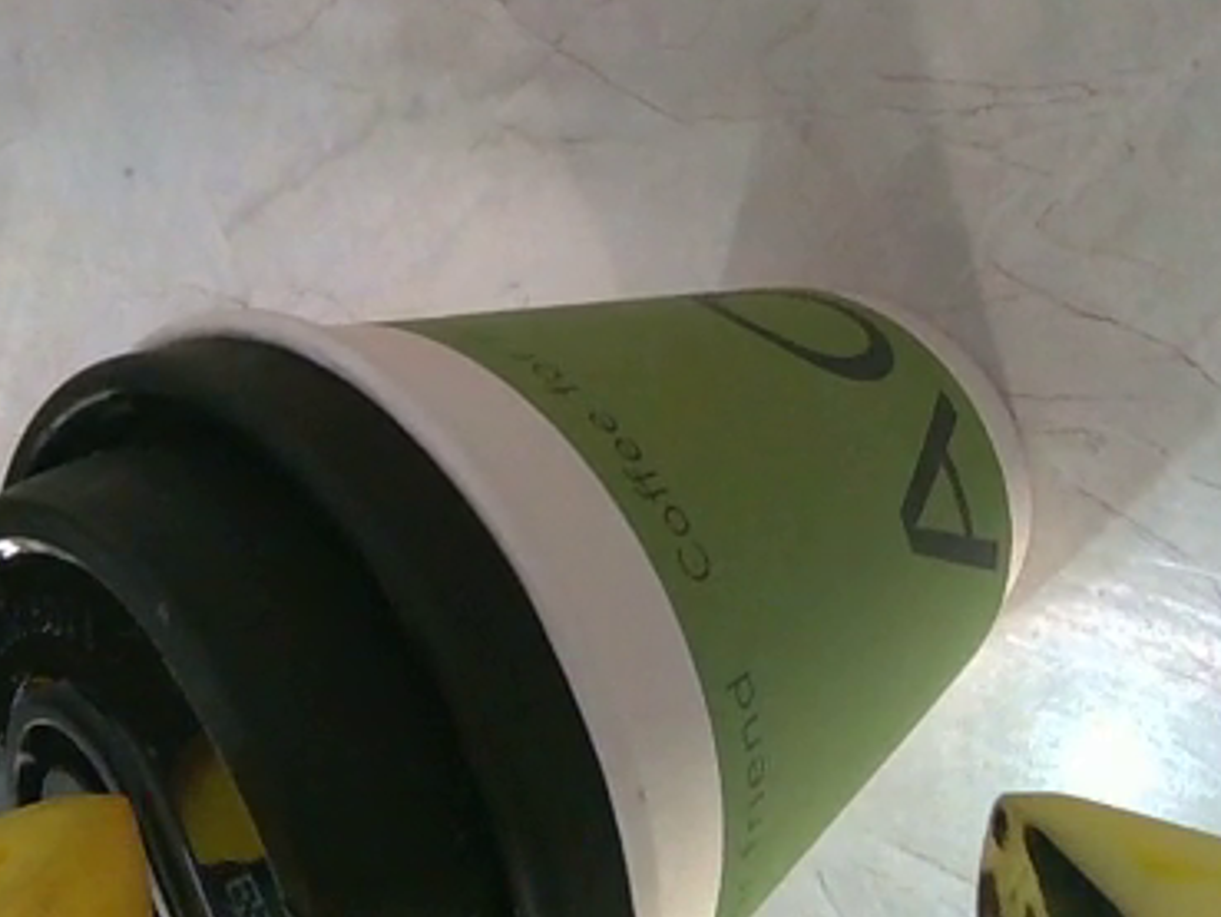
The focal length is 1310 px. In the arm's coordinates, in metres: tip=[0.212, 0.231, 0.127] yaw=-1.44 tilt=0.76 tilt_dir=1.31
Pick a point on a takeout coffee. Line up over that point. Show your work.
Takeout coffee: pixel (789, 534)
Going straight down, the gripper lands at: (561, 862)
Offset right in the image ≈ -0.007 m (as if seen from straight overhead; perspective puts the point's pixel right of the landing spot)
Offset up in the image ≈ 0.012 m
Image right, in the arm's axes = (cos(yaw), sin(yaw)) = (cos(-1.44), sin(-1.44)) = (0.130, -0.991)
Image up, in the arm's axes = (-sin(yaw), cos(yaw)) = (0.991, 0.130)
Move = offset right × image right + offset up × image up = -0.007 × (0.130, -0.991) + 0.012 × (0.991, 0.130) = (0.011, 0.008) m
New position = tip + move = (0.212, 0.231) + (0.011, 0.008) = (0.223, 0.239) m
Distance to move = √(0.011² + 0.008²) = 0.014 m
Lined up to begin with (within 0.02 m)? 0.014 < 0.02, so yes
